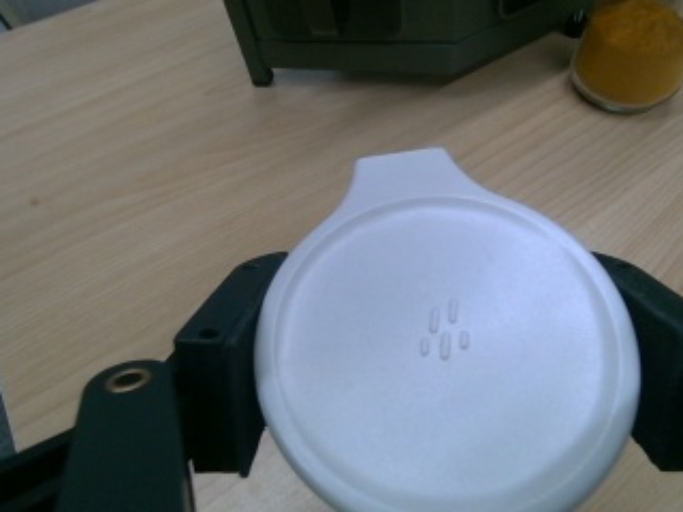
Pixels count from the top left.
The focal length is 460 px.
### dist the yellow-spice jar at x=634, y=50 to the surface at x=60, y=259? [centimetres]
45.0cm

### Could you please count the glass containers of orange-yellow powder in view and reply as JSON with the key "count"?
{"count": 1}

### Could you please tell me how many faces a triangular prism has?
Five faces

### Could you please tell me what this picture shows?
A black gripper is holding a round white object with a short tab above a wooden surface, with a dark object and a container of orange-yellow powder behind it.

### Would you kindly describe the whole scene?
A round, pale white item with a tab and a few small raised marks is held between the black jaws of a gripper. Beneath it is a light wood-grain surface. Towards the back stand part of a dark, boxy object and, on the right, a clear container of orange-yellow powder.

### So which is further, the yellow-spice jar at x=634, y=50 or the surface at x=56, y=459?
The yellow-spice jar at x=634, y=50

